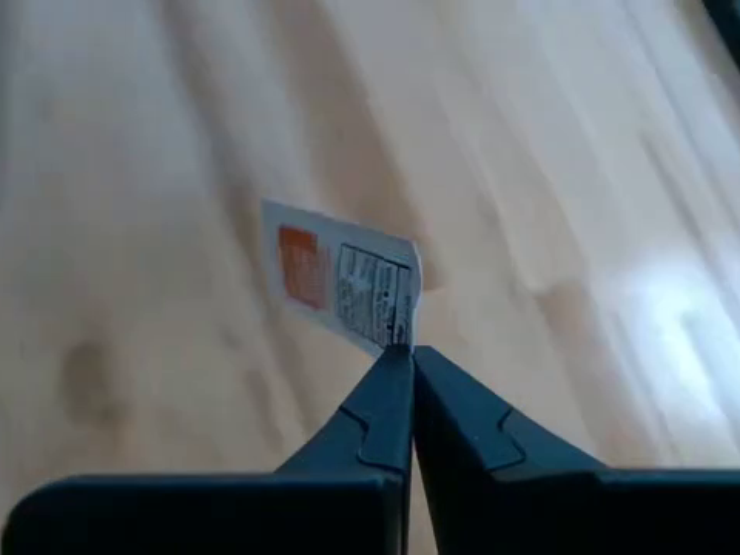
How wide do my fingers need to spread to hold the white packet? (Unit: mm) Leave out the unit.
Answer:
28
